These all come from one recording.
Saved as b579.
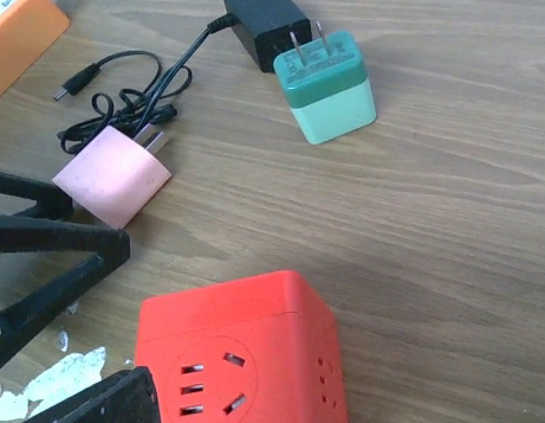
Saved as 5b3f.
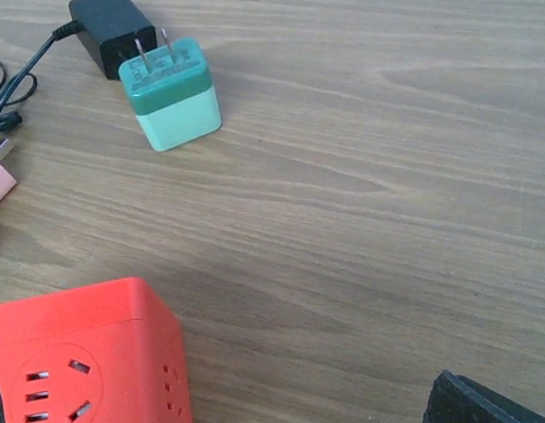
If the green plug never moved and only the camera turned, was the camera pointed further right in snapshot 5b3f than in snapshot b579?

Yes.

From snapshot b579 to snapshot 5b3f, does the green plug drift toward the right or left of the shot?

Left.

